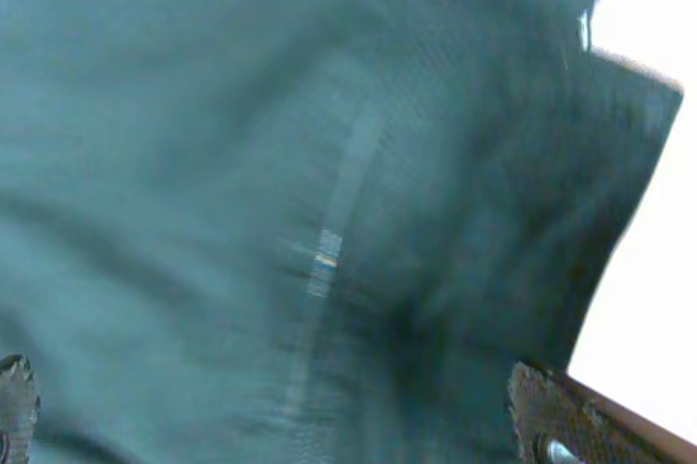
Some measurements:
Query: gripper pushed 5.4 cm where it points... still short of the garment at (283, 162)?
Result: yep
Query: Which way, and how far, should the hand shift sideways to be centered on the garment at (283, 162)? Report lengths in cm.
Result: 0.3 cm right
